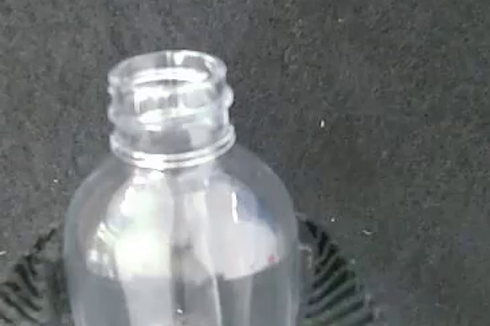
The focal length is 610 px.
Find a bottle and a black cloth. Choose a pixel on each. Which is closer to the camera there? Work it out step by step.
Bottle: pixel (180, 248), depth ≈ 10.4 cm
Black cloth: pixel (439, 83), depth ≈ 15.1 cm
Depths: 10.4 < 15.1
Answer: bottle
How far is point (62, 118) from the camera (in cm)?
15.3
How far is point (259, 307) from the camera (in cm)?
10.7
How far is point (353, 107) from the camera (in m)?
0.15
